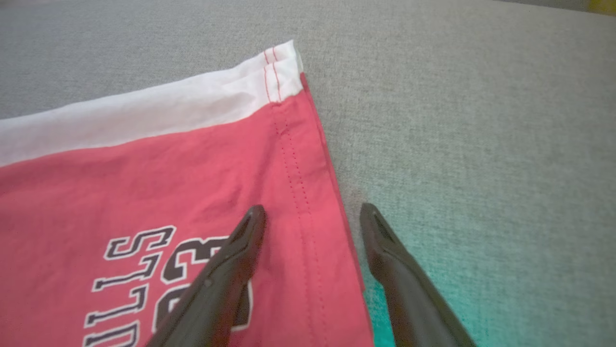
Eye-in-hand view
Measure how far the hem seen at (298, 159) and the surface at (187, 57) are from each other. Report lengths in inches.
4.5 inches.
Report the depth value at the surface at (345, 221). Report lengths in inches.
3.7 inches.
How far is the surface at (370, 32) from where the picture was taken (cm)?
15.5 centimeters.
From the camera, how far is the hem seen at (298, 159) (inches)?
4.1 inches.
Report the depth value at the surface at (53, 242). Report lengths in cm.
9.2 centimeters.
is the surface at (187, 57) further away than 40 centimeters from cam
No.
